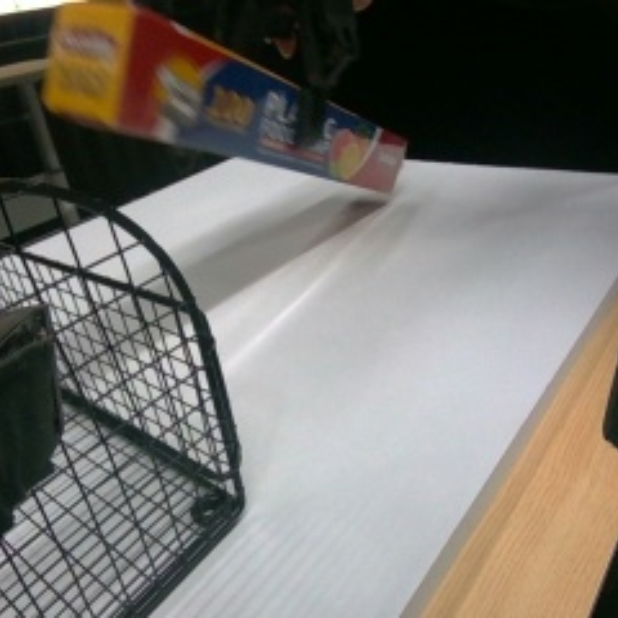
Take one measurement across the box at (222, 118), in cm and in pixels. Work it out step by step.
True size ≈ 5.4 cm
Edges: (214, 154), (236, 56)
Size in pixels = √((236 − 214)² + (154 − 56)²) = 100 px
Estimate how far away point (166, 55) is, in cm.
27.5
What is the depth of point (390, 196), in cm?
55.3
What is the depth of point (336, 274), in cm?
42.8
